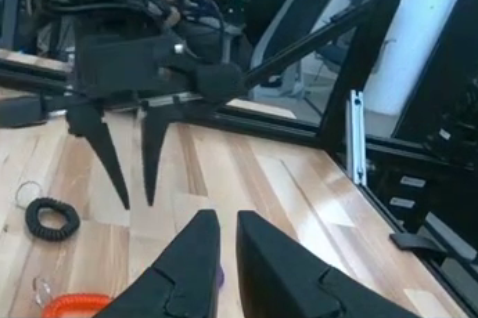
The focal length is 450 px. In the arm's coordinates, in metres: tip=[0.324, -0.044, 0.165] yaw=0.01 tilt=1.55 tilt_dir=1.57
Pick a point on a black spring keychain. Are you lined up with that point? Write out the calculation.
Black spring keychain: pixel (42, 232)
Where the gripper would land, going straight down: below the picture
Offset right in the picture ≈ -0.100 m
Offset up in the picture ≈ 0.219 m
Picture right, in the arm's axes = (cos(yaw), sin(yaw)) = (cos(0.01), sin(0.01)) = (1.000, 0.010)
Picture up, in the arm's axes = (-sin(yaw), cos(yaw)) = (-0.010, 1.000)
Move = offset right · picture right + offset up · picture up = -0.100 · (1.000, 0.010) + 0.219 · (-0.010, 1.000) = (-0.102, 0.218) m
Goal = tip + move = (0.324, -0.044) + (-0.102, 0.218) = (0.222, 0.174) m
Distance to move = √((-0.102)² + 0.218²) = 0.241 m
Lined up (within 0.02 m)? 0.241 ≥ 0.02, so no
